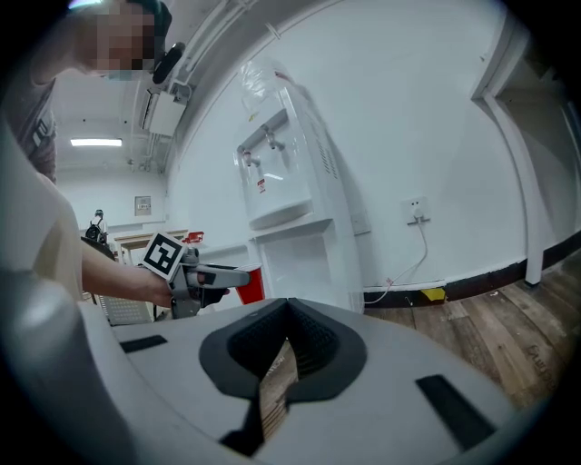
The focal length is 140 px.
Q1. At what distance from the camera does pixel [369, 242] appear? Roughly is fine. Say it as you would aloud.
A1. Nineteen inches.

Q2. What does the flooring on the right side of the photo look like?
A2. Wood-look planks

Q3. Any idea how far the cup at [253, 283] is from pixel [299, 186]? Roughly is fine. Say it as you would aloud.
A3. Ten inches.

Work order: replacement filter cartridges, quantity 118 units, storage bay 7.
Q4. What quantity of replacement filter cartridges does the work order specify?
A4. The work order specifies 118 units of replacement filter cartridges.

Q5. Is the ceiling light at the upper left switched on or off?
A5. Switched on

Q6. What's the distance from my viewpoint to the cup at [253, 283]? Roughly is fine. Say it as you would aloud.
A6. Ten inches.

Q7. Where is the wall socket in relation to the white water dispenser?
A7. The wall socket is on the wall to the right of the water dispenser.

